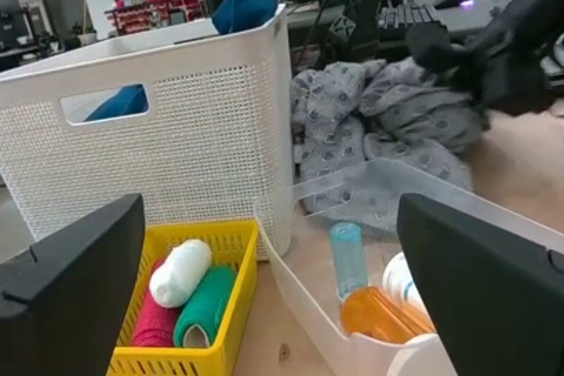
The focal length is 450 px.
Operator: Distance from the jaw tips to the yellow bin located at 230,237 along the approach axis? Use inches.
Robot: Approximately 9.7 in
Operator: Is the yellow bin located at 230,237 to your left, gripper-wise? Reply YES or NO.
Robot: YES
